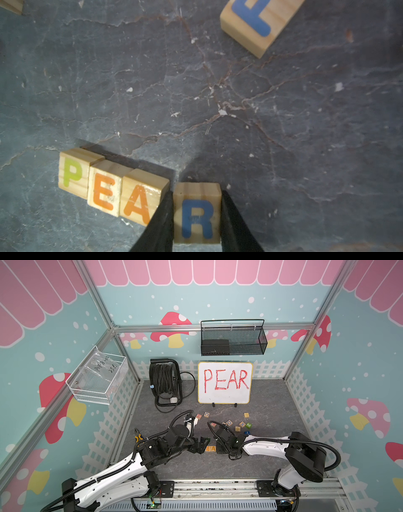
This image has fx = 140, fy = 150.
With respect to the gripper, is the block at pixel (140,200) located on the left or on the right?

left

